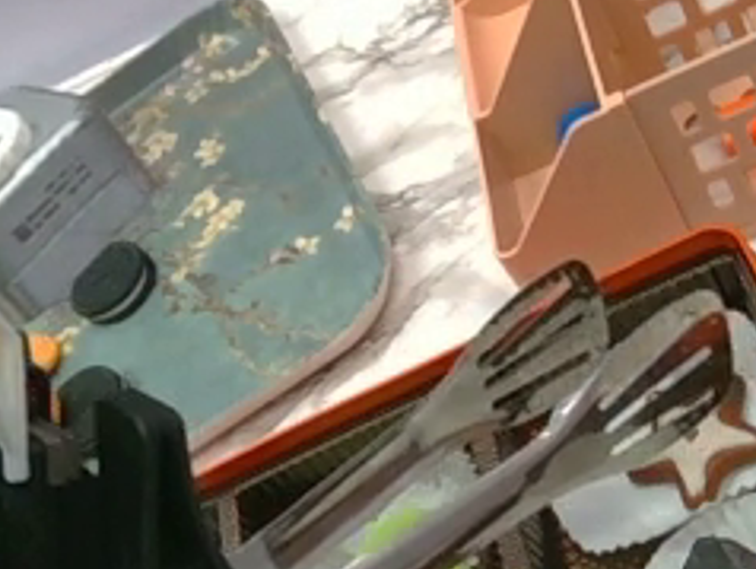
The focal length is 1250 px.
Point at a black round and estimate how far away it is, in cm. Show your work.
Location: (115, 281)
Edges: (81, 317), (144, 254)
Size in the image = √((144 − 81)² + (317 − 254)²) = 89 px
True size ≈ 4.6 cm
Depth = focal length × true size ÷ size in the image = 1250 × 4.6 ÷ 89 = 64.6 cm
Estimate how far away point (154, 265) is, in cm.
64.3
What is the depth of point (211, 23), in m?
0.740
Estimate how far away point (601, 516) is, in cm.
42.9
